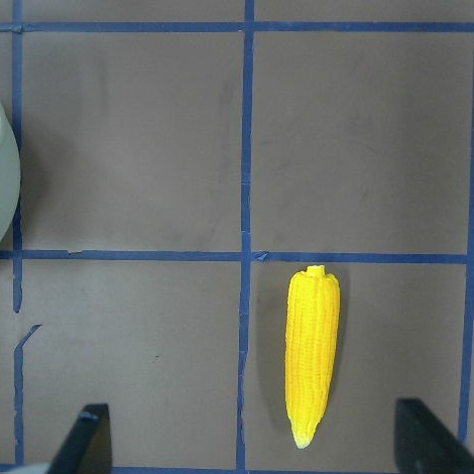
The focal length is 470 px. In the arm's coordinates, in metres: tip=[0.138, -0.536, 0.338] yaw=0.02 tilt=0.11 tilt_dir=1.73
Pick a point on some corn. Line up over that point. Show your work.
Corn: pixel (315, 292)
Going straight down, the gripper lands at: (234, 300)
Offset right in the image ≈ 0.077 m
Offset up in the image ≈ 0.010 m
Image right, in the arm's axes = (cos(yaw), sin(yaw)) = (cos(0.02), sin(0.02)) = (1.000, 0.020)
Image up, in the arm's axes = (-sin(yaw), cos(yaw)) = (-0.020, 1.000)
Move = offset right * image right + offset up * image up = 0.077 * (1.000, 0.020) + 0.010 * (-0.020, 1.000) = (0.077, 0.012) m
Target = tip + move = (0.138, -0.536) + (0.077, 0.012) = (0.215, -0.524) m
Length of the move = sqrt(0.077^2 + 0.012^2) = 0.078 m
Already lined up (within 0.02 m)? 0.078 >= 0.02, so no
